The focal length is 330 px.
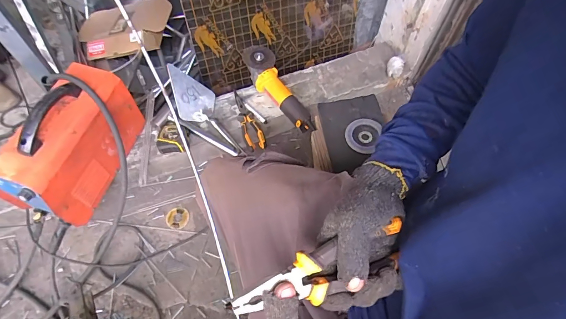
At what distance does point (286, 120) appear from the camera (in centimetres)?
100.2

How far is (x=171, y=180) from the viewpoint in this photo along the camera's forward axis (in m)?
0.969

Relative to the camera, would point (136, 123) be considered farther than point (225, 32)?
No

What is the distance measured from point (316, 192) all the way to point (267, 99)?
21.62 inches

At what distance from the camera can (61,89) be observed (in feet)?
2.263

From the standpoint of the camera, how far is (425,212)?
346 mm

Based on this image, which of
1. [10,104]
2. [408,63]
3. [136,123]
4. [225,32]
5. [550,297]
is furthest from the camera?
[10,104]

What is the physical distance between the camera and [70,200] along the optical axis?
2.372 feet

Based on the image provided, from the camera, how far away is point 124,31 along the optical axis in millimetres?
1231

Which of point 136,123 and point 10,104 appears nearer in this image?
point 136,123

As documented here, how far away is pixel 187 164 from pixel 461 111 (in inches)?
30.38

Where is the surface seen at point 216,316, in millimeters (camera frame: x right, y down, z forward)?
(-163, 382, 800)

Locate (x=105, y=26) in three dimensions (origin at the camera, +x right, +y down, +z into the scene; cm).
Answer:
(-70.9, -52.7, 130.7)

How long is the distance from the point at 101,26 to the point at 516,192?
151.6 centimetres

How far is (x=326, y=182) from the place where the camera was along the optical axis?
530 mm

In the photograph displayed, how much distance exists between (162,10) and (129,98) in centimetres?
71.2

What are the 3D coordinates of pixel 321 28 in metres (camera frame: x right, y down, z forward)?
(0.127, -0.430, 1.080)

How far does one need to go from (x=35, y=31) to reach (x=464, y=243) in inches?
53.88

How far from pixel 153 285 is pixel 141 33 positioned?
34.42 inches

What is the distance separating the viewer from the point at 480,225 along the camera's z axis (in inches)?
8.91

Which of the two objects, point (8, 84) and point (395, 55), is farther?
point (8, 84)

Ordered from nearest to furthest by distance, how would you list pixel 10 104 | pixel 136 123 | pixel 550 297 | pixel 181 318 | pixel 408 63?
pixel 550 297 → pixel 181 318 → pixel 136 123 → pixel 408 63 → pixel 10 104

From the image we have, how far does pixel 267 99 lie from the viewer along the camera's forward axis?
100.6 centimetres
